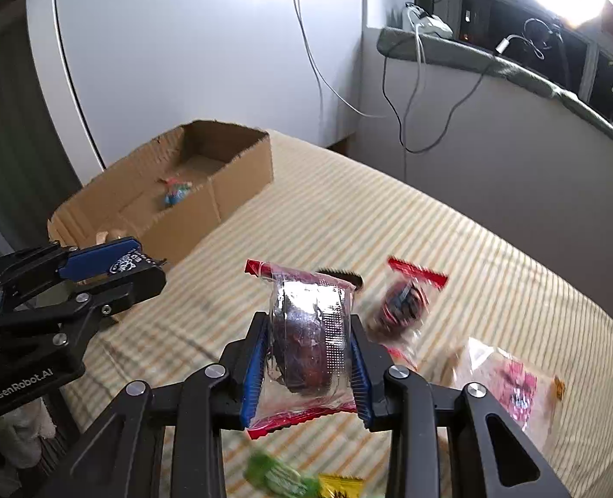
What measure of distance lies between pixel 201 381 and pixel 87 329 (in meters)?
0.063

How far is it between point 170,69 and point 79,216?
0.761 feet

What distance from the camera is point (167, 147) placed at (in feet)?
1.080

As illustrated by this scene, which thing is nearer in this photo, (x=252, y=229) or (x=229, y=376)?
(x=229, y=376)

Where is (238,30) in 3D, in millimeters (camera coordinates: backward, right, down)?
(-304, -105, -345)

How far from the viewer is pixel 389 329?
172 millimetres

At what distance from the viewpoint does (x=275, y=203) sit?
294 millimetres

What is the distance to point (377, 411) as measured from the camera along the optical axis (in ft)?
0.210

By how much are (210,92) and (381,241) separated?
1.103ft

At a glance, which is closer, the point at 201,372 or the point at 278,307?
the point at 201,372

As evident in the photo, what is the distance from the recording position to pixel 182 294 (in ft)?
0.704

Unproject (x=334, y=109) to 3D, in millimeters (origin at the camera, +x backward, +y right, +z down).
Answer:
(-580, 68, -338)

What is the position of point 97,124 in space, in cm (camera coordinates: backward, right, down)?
(-23.5, -26.8, -16.2)

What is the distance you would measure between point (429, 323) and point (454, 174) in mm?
506

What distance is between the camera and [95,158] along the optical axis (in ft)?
0.834

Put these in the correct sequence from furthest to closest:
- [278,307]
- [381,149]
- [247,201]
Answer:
[381,149]
[247,201]
[278,307]

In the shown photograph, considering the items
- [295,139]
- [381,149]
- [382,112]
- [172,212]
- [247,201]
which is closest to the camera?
[172,212]

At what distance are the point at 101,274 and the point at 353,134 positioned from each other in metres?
0.713

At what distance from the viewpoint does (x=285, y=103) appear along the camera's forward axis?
18.51 inches

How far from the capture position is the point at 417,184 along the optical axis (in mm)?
649

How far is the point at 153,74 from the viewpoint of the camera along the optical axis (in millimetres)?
258

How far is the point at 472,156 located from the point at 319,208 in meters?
0.452

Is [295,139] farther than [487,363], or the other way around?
[295,139]
